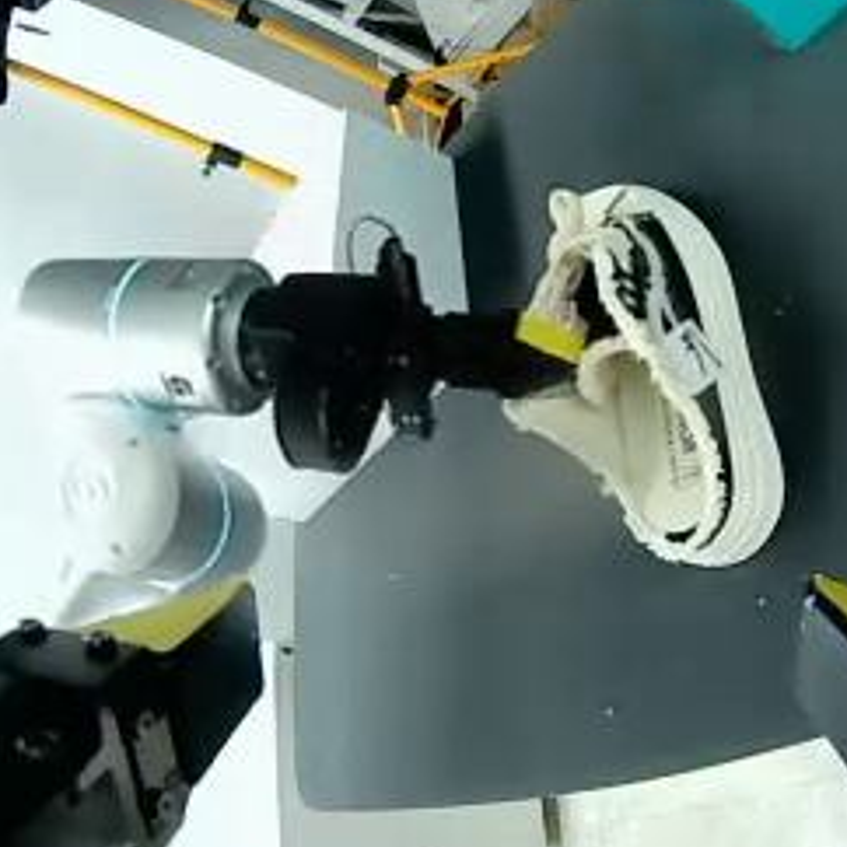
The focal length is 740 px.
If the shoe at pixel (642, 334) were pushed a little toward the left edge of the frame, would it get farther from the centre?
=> No
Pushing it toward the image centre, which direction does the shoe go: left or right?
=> Left
